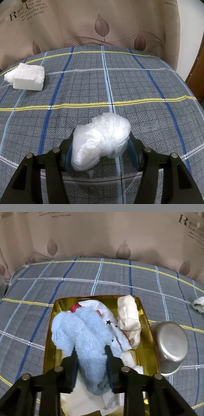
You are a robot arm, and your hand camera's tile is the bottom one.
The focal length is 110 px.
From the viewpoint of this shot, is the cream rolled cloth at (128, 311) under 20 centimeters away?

yes

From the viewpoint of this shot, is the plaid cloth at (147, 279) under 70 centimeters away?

yes

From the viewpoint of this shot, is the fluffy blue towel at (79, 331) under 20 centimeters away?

yes

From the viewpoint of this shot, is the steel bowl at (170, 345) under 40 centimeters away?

yes

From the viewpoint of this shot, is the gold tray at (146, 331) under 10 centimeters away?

no

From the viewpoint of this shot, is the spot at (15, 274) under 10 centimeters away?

no

